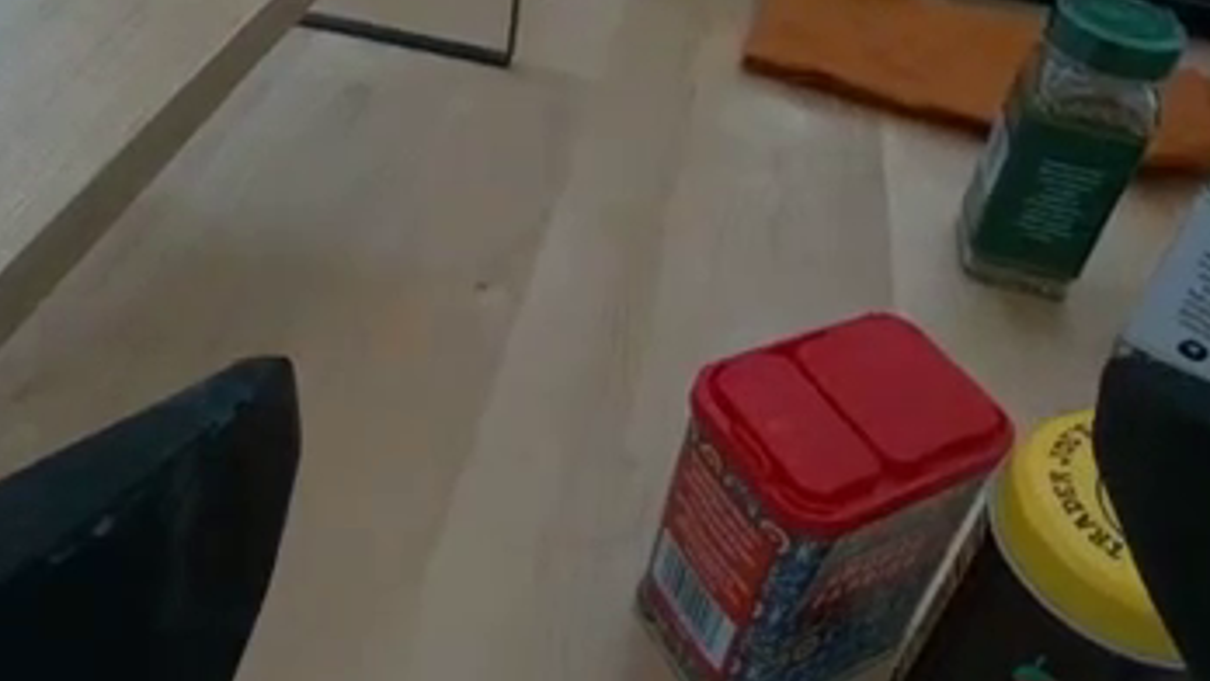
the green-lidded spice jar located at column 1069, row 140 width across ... 4.8 cm
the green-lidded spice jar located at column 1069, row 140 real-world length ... 11.3 cm
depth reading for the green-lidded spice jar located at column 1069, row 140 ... 38.6 cm
